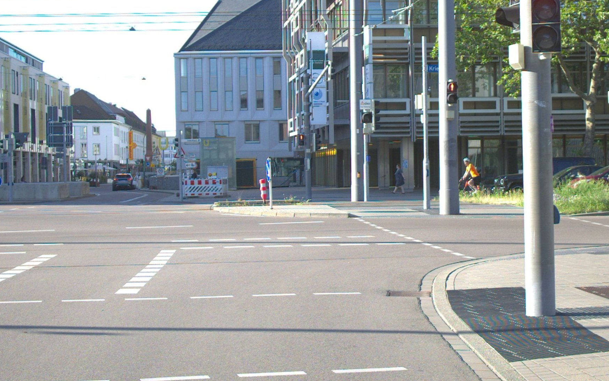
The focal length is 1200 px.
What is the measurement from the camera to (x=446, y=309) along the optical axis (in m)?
12.4

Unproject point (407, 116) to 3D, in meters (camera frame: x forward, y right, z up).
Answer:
(65.72, 5.60, 4.03)

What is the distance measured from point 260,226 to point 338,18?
4220 cm

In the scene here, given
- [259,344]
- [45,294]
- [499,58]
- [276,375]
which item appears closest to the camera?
[276,375]

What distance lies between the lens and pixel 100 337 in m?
10.4

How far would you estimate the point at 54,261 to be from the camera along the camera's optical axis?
60.5ft

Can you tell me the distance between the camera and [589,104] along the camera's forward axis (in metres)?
67.7

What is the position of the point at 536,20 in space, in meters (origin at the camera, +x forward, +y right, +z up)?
(58.48, 11.30, 8.23)

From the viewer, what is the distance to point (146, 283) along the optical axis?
1492cm

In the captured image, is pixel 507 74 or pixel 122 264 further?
pixel 507 74

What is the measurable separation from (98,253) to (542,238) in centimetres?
835

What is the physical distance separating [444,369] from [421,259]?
944 centimetres

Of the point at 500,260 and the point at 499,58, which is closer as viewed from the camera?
the point at 500,260

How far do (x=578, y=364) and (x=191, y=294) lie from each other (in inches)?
230

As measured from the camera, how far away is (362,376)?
28.0ft

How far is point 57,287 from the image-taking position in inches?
570

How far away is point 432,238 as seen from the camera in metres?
22.8

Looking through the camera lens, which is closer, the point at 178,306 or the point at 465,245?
the point at 178,306

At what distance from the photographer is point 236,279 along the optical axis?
1527 centimetres

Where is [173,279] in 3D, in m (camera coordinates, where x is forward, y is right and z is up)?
(15.30, -1.66, -1.12)

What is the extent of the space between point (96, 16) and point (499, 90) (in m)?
37.9

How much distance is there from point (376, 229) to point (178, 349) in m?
15.6

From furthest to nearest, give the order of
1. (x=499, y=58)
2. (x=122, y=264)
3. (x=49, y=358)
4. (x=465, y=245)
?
(x=499, y=58) → (x=465, y=245) → (x=122, y=264) → (x=49, y=358)
